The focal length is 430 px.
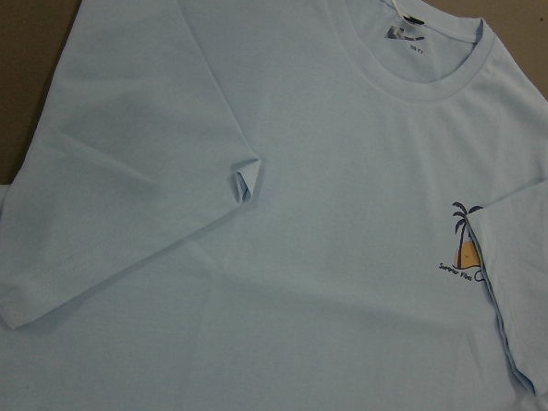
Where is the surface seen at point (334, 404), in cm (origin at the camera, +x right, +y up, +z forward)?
(4.5, -14.8, 32.0)

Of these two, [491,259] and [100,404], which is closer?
[100,404]

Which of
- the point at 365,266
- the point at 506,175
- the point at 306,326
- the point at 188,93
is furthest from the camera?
the point at 506,175

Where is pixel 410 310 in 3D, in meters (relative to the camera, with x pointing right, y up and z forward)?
(0.113, -0.087, 0.357)

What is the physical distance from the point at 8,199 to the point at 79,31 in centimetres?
11.0

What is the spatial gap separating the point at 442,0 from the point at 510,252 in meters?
0.245

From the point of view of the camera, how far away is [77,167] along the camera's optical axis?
25.5 centimetres

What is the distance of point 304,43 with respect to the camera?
332mm

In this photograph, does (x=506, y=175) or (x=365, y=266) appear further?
(x=506, y=175)

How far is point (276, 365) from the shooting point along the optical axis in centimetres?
30.2

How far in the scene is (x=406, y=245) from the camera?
361 millimetres

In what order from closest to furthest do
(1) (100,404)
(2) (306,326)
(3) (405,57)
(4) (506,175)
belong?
1. (1) (100,404)
2. (2) (306,326)
3. (3) (405,57)
4. (4) (506,175)

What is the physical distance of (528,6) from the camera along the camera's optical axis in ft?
1.499

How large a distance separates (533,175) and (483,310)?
0.152m

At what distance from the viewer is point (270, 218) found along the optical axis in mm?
308

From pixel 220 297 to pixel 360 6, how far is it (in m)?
0.261

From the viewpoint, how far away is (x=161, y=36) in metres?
0.284

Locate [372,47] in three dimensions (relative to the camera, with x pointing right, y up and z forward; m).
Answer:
(0.083, 0.132, 0.361)

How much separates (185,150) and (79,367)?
0.147 meters

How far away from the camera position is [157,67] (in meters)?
0.282

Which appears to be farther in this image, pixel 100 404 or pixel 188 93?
pixel 188 93

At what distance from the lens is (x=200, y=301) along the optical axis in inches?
11.10

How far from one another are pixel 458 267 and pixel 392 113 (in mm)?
149
